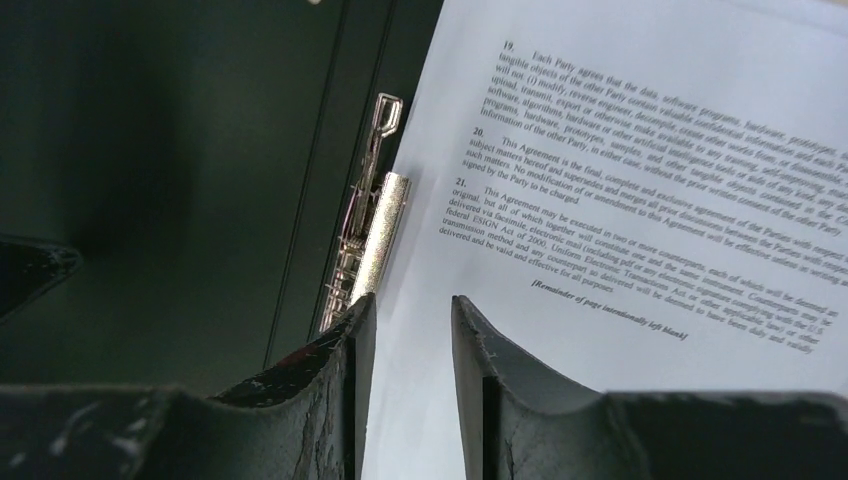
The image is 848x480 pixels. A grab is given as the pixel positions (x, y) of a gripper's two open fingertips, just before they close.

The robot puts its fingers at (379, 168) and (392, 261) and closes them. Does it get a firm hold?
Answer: No

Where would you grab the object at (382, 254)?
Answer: [[330, 243], [438, 220]]

